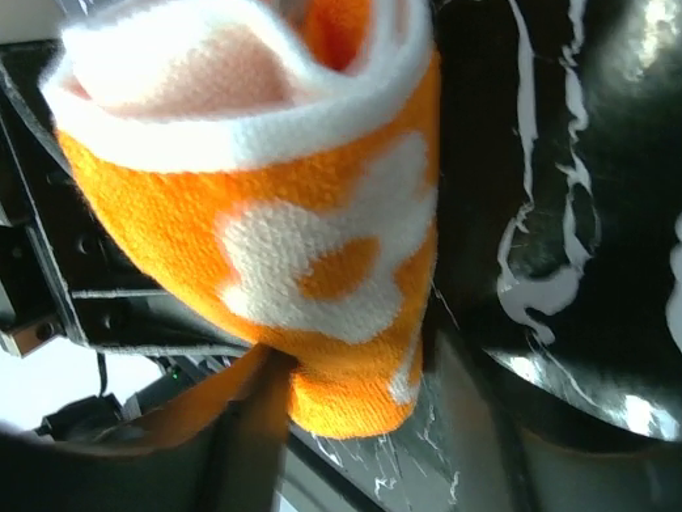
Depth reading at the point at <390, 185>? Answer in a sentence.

Measured from the camera, the point at <390, 185> is 3.8 inches away.

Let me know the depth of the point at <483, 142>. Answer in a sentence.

The photo places the point at <483, 142> at a depth of 4.2 inches.

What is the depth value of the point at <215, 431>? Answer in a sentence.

The range from the camera to the point at <215, 431> is 3.0 inches.

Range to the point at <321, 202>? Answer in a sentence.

The distance from the camera to the point at <321, 202> is 3.6 inches.

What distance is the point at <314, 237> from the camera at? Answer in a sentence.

Measured from the camera, the point at <314, 237> is 3.8 inches away.

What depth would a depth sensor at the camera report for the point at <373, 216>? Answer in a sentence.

The point at <373, 216> appears at a camera distance of 3.9 inches.

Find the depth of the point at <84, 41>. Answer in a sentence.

Seen from the camera, the point at <84, 41> lies at a depth of 3.4 inches.

